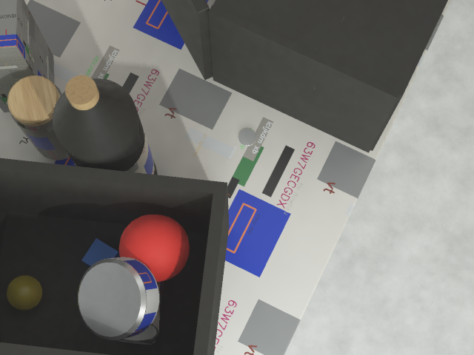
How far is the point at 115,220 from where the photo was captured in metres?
1.04

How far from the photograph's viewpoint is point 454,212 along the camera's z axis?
1.69 meters

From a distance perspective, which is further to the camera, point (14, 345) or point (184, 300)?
point (184, 300)

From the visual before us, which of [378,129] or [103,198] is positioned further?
[378,129]

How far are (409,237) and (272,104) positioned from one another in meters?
0.70

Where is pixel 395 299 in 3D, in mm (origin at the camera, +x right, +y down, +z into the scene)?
(319, 245, 1645)

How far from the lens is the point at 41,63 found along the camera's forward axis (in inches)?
40.72

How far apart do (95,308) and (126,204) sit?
0.14 meters

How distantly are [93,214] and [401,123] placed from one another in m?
0.91

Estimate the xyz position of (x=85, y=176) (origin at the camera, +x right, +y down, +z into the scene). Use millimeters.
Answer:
(-157, -1, 851)

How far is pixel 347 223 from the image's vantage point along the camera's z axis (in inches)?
66.38

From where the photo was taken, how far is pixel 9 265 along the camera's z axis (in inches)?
41.13

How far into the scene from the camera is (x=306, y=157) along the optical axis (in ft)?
3.56

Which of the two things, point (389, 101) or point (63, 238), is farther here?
point (63, 238)

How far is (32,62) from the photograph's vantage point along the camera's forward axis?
0.98 meters

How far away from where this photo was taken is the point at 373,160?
42.73 inches

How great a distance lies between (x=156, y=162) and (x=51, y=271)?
7.68 inches
